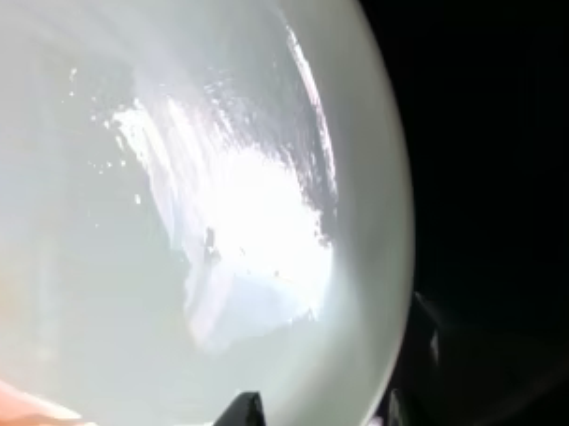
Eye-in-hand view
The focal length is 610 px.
How much distance separates the camera from the spot at pixel (131, 303)? A rough figure will do. Spell it out.
Answer: Fourteen centimetres.
How much distance separates the camera from the plate at pixel (6, 169)? A rough figure will do. Spell it out.
Answer: Fourteen centimetres.
How much distance separates the camera from the spot at pixel (435, 281)? A rough figure will do. Spell it out.
Answer: Thirteen centimetres.
How much distance separates the camera from the spot at pixel (42, 389)? A rough figure will do. Spell it out.
Answer: Fifteen centimetres.
